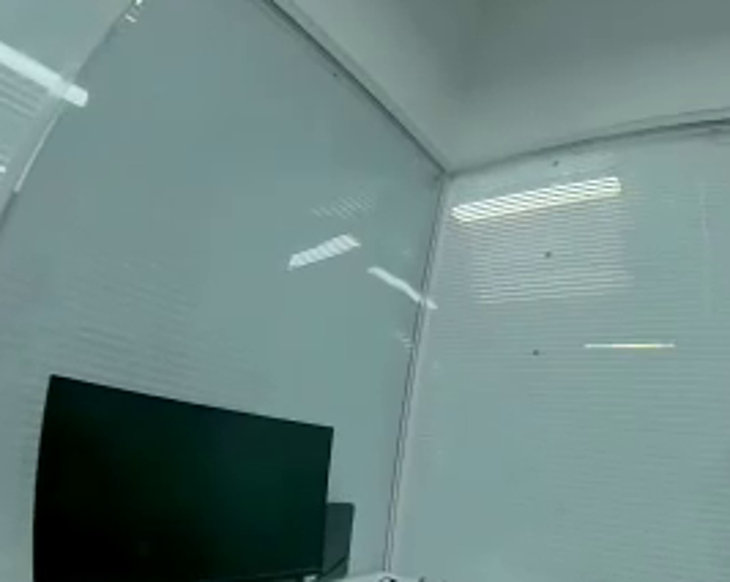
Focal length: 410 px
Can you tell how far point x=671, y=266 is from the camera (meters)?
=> about 1.02 m
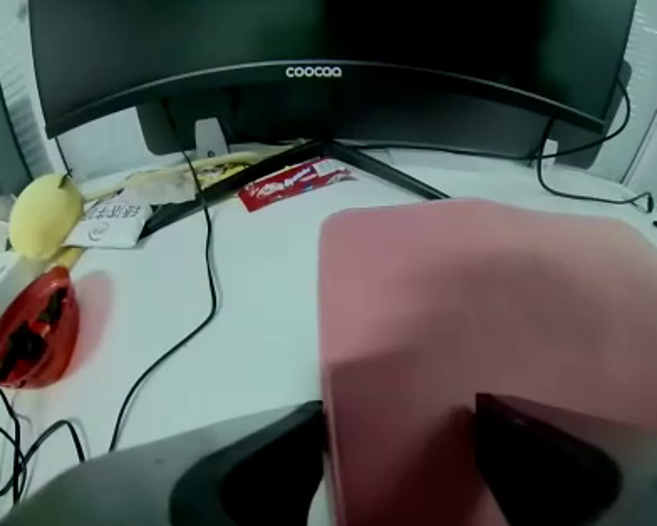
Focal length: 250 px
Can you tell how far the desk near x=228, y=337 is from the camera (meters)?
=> about 0.14 m
